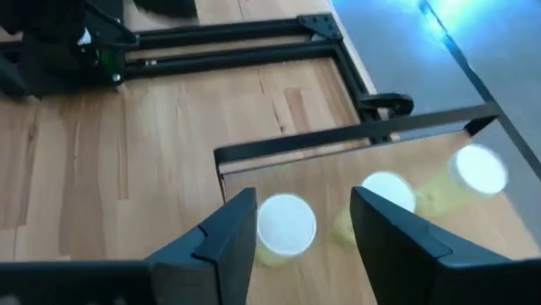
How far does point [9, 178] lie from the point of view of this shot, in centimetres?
34 centimetres
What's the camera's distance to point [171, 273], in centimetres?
4 centimetres
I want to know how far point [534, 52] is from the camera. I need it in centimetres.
187 centimetres
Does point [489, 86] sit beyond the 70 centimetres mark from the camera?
yes
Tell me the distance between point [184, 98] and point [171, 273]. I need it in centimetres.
39 centimetres
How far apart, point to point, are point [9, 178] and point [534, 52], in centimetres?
265 centimetres
